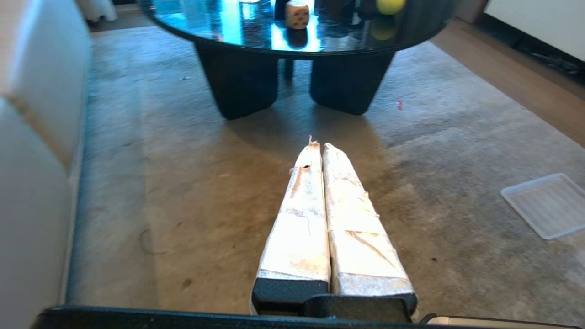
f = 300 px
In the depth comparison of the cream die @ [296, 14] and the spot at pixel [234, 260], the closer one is the cream die @ [296, 14].
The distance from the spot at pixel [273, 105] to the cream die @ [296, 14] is 56 cm.
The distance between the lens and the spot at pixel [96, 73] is 133 cm.
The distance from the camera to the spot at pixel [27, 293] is 45 cm.
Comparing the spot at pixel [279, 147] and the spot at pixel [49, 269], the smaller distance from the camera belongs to the spot at pixel [49, 269].
